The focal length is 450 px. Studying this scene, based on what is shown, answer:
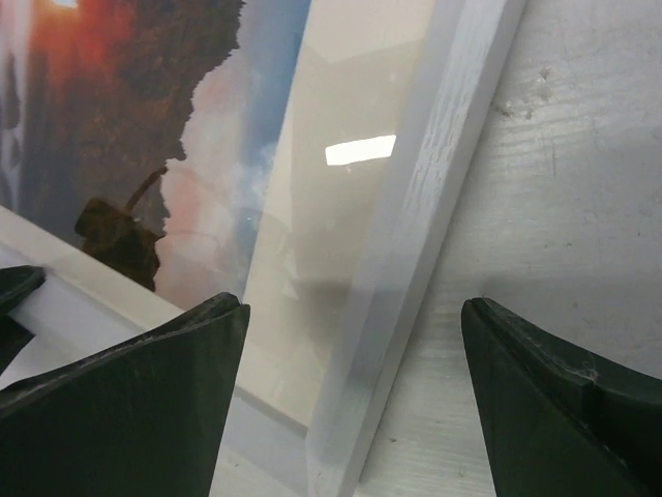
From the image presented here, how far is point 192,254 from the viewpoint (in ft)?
0.698

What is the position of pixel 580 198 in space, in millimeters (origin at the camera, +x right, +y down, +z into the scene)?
(78, -16, 135)

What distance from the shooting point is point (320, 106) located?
169 millimetres

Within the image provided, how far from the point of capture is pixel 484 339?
12.1cm

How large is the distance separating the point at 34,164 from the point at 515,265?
0.843 feet

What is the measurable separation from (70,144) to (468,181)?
0.205 meters

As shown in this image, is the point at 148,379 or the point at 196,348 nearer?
the point at 148,379

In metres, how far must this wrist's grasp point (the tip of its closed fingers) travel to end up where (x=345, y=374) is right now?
0.042

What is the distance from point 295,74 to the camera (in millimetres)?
172

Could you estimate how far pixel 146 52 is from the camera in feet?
0.674

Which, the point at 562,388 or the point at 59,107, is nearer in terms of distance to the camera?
the point at 562,388

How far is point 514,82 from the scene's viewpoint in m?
0.138

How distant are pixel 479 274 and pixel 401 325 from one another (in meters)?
0.034

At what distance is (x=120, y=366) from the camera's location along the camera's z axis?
3.36 inches

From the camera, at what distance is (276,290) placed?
19.4cm

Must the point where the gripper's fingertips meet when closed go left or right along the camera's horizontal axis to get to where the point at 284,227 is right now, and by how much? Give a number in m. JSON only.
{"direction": "left", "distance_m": 0.026}

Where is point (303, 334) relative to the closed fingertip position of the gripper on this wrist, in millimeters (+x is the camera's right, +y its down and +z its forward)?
(-19, 19, 43)

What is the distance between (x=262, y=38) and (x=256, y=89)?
1.9 centimetres

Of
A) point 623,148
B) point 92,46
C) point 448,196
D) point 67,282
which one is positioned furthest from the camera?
point 67,282

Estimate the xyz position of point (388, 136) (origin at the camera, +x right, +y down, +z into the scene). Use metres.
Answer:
(0.021, -0.040, 0.159)

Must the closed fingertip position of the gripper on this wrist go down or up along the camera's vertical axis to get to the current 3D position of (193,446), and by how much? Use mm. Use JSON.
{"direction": "down", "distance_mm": 28}

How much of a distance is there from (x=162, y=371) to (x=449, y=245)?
0.342ft

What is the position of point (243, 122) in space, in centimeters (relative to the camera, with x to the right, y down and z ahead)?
(-3.6, -5.2, 18.7)

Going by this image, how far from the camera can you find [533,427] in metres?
0.088

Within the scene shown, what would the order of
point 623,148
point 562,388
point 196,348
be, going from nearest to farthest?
point 562,388 < point 196,348 < point 623,148

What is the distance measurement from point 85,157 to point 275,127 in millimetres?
118

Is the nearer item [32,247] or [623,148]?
[623,148]
